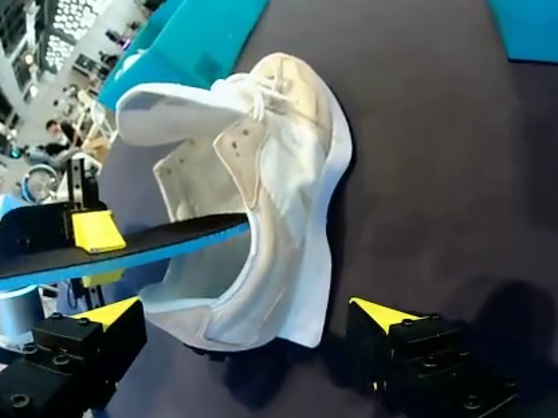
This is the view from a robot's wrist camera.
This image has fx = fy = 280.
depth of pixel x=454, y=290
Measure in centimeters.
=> It's 15.3 centimeters away.
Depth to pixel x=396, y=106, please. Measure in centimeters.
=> Close to 22.5 centimeters.
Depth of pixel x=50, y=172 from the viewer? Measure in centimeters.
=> 231.7 centimeters from the camera.
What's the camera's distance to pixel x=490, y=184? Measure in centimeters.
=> It's roughly 15.7 centimeters from the lens.
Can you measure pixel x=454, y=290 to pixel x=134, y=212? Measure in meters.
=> It's about 0.500 meters.
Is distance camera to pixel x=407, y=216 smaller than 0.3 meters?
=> Yep
